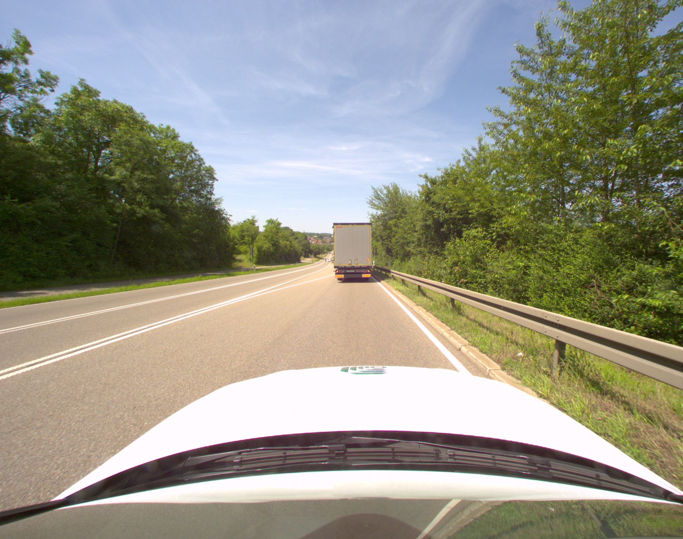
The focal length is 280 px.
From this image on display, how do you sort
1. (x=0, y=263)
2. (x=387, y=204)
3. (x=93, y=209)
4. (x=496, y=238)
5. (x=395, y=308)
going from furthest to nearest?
1. (x=387, y=204)
2. (x=93, y=209)
3. (x=0, y=263)
4. (x=496, y=238)
5. (x=395, y=308)

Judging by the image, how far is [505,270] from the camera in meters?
8.19

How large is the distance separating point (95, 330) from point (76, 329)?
0.44m

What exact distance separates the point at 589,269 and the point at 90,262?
29512 mm

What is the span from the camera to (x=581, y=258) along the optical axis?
571cm

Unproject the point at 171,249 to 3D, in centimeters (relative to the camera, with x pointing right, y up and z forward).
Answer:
(-1932, 234, 3368)

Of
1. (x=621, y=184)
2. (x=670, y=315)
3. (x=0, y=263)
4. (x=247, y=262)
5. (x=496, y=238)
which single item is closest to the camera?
(x=670, y=315)

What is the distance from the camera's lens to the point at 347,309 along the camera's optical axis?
8639 millimetres

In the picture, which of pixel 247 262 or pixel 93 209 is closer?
pixel 93 209

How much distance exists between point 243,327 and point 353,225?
42.5 feet

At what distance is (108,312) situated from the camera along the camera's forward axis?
9.18 metres

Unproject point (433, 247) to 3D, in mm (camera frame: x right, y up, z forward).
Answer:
(5920, 1388, 17665)

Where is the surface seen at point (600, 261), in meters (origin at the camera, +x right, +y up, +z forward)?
(5.16, 0.15, 5.28)

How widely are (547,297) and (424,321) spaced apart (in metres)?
2.86

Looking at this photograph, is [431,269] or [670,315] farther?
[431,269]

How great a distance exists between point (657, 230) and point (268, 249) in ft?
241

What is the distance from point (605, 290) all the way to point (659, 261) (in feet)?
3.01

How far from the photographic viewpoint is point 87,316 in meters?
8.47

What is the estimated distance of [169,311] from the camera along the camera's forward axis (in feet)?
29.3

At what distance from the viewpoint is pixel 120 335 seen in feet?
20.2

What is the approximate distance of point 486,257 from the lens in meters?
9.42

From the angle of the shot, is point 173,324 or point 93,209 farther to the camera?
point 93,209

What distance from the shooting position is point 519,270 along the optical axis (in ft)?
23.4
